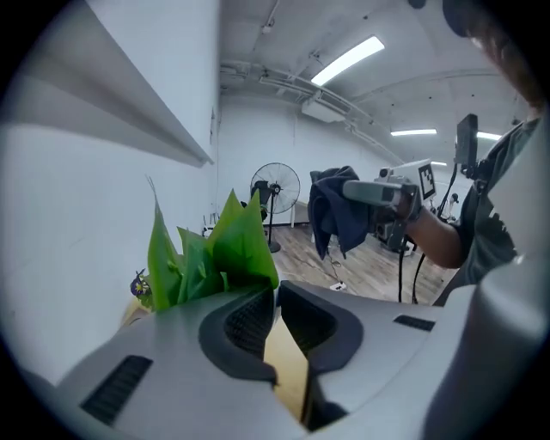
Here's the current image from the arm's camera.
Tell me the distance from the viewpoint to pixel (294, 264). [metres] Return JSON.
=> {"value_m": 1.88}
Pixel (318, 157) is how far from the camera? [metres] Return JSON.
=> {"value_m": 3.12}
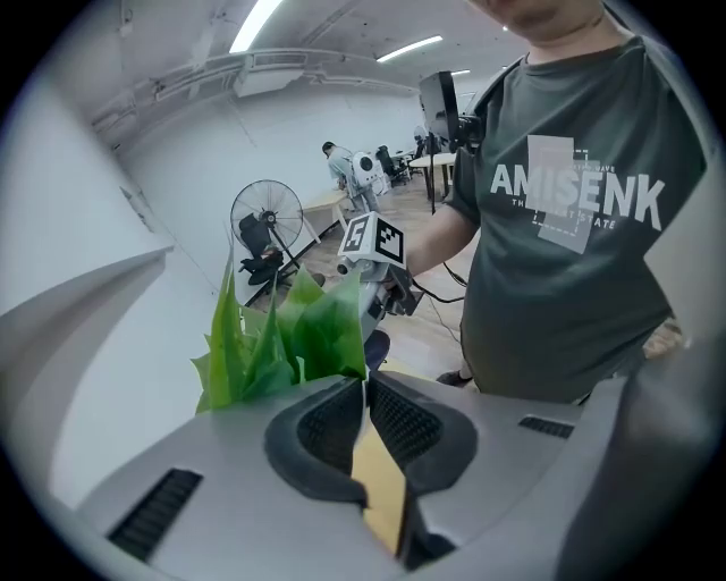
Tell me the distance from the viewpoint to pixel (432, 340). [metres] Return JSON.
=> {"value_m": 1.23}
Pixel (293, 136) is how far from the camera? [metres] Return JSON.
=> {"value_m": 2.23}
